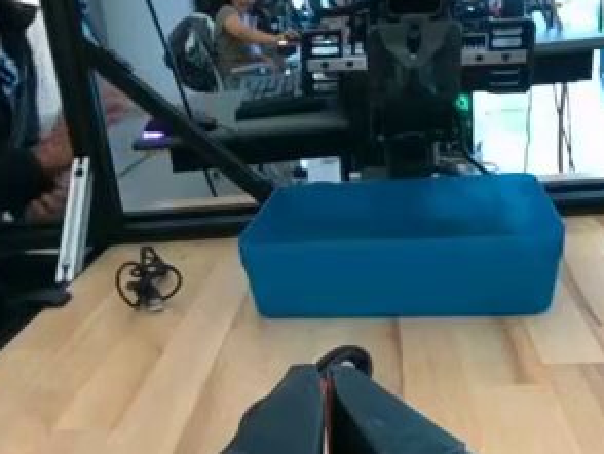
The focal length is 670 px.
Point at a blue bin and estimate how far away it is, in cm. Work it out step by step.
Pixel: (416, 247)
Edges: (241, 248), (561, 244)
Apparent span = √((561 − 241)² + (248 − 244)²) = 320 px
Physical span ≈ 23.6 cm
Distance = focal length × physical span / apparent span = 670 × 23.6 / 320 = 49.4 cm
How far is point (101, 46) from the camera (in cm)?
71.9
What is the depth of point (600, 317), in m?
0.50
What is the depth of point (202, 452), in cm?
40.2
